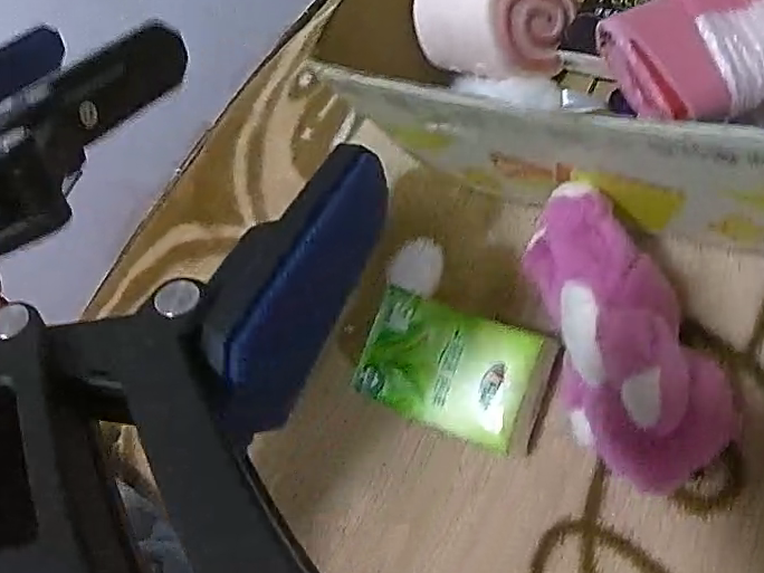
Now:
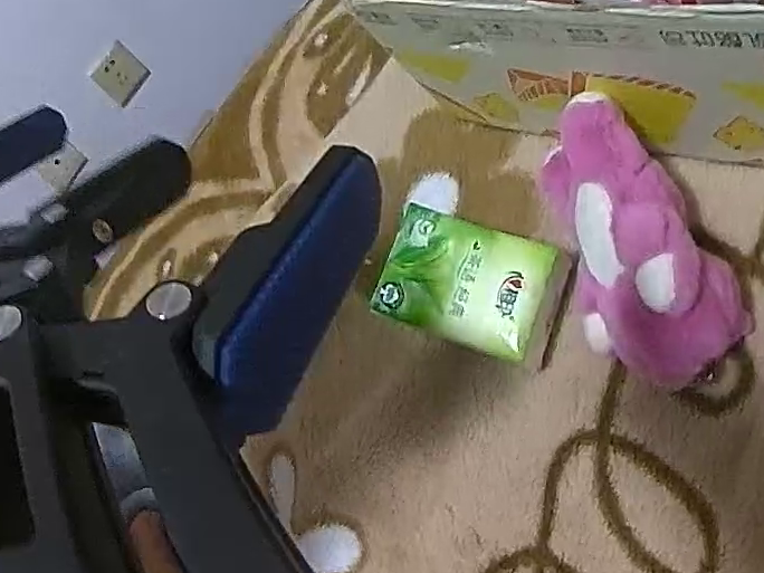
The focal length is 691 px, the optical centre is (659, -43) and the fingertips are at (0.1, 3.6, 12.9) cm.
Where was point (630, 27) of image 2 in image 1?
[615, 136]
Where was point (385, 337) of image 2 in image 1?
[368, 416]
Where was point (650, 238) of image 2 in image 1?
[637, 345]
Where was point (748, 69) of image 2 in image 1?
[745, 181]
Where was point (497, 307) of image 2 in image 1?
[480, 398]
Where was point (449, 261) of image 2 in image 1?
[429, 349]
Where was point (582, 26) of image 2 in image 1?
[564, 129]
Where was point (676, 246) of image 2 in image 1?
[664, 357]
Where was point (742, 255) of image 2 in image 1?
[735, 350]
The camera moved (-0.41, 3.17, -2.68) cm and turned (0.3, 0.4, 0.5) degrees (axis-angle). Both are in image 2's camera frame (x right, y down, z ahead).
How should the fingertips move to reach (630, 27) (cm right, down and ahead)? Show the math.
Same point in image 1: (615, 136)
Lens distortion: small
Corrected for the turn = (615, 136) rotated by (-0.3, -0.4, -0.5) degrees = (612, 140)
Shift in y = 140 - 27 = 113 px
Pixels from centre = 140 - (-43) = 183 px
Depth = (focal length * move down - pixels from centre * move ahead) / shift = (691 * 3.17 - 183 * (-2.68)) / 113 = (2190.47 - (-490.44)) / 113 = 2680.91 / 113 = 23.7 cm
Right of the camera = (x - centre x) * depth / focal length = (630 - 659) * 23.7 / 691 = -1.0 cm
Down from the camera = (y - centre y) * depth / focal length = (27 - (-43)) * 23.7 / 691 = 2.4 cm
From the fingertips = (right, down, depth) - fingertips = (-1.0, 2.4, 23.7) - (0.1, 3.6, 12.9) = (-1.1, -1.2, 10.8) cm
Between the fingers? no
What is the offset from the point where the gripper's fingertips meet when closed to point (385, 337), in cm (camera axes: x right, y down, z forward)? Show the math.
Same point in image 1: (368, 416)
Lens distortion: too large to triangulate
Depth: about 27.6 cm
Right of the camera: about -13.2 cm
Down from the camera: about 18.3 cm
From the fingertips = (right, down, depth) - fingertips = (-13.2, 18.3, 27.6) - (0.1, 3.6, 12.9) = (-13.3, 14.7, 14.7) cm
Between the fingers? no
